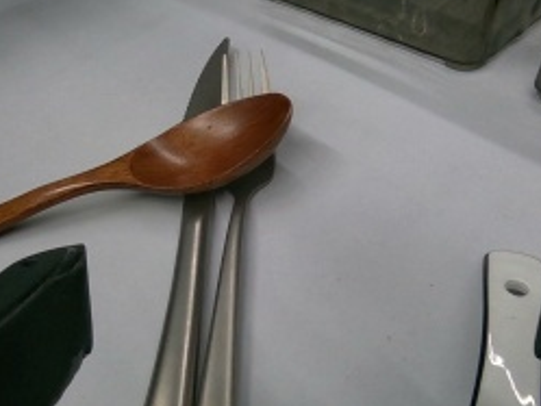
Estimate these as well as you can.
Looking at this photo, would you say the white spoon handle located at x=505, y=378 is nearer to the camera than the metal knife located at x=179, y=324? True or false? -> true
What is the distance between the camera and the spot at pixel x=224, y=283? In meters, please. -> 0.150 meters
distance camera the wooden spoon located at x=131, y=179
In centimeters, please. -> 17.5 centimeters
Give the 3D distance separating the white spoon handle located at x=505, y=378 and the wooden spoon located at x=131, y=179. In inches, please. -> 5.3 inches
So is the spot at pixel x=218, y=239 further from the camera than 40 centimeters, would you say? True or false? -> false
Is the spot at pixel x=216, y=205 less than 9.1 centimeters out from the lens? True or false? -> false
